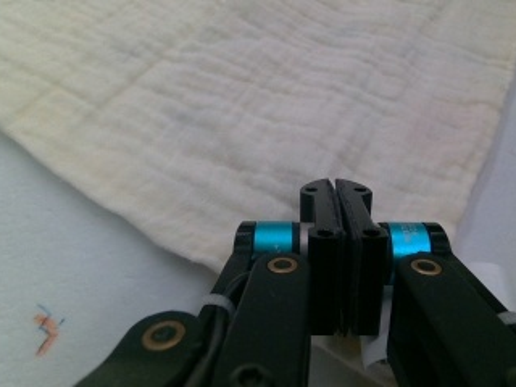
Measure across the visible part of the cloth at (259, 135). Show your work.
Physical span ~ 18.5 cm
Edges: (7, 135), (494, 135)
Apparent span = 494 - 7 = 487 px
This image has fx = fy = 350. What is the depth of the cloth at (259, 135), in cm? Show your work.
Distance = focal length * physical span / apparent span = 350 * 18.5 / 487 = 13.3 cm
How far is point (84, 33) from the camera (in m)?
0.154
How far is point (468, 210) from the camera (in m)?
0.123
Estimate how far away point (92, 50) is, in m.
0.148
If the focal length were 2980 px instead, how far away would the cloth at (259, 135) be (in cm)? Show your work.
Distance = focal length * physical span / apparent span = 2980 * 18.5 / 487 = 113.2 cm
